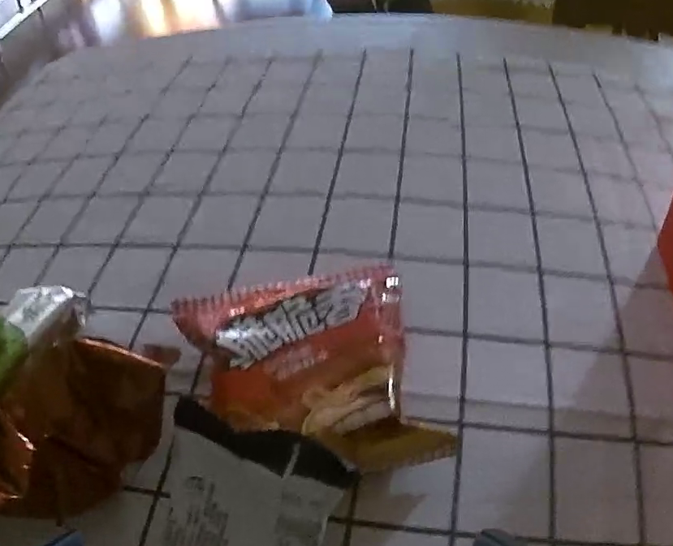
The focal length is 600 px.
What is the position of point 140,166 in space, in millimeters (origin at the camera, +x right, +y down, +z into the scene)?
(-130, -75, 390)

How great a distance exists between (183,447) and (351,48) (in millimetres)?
406

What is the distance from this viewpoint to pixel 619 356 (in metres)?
0.258

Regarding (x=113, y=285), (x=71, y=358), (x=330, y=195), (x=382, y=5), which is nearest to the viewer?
(x=71, y=358)

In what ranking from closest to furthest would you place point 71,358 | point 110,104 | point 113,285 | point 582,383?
point 71,358, point 582,383, point 113,285, point 110,104

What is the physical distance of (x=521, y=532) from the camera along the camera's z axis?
0.202 metres

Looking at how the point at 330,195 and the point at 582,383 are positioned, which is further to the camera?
the point at 330,195

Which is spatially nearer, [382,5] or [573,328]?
[573,328]

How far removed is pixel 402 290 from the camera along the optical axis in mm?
292

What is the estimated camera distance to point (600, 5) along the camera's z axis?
2.144 feet

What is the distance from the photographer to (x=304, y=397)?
21.2 cm

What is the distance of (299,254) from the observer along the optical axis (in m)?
0.314

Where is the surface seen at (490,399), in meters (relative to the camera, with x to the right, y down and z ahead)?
(0.066, 0.052, 0.246)

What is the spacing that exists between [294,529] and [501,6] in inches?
75.27

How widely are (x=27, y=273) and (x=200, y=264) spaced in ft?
0.357

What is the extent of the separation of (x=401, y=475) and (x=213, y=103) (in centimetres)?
32.5

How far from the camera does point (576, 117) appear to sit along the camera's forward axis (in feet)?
1.347

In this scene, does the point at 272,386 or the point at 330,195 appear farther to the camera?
the point at 330,195

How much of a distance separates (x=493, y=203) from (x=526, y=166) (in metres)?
0.049

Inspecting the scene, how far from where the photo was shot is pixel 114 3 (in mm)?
3162

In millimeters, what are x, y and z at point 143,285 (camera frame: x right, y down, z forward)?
(-101, 5, 307)

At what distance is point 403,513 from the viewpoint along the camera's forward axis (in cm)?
21.1
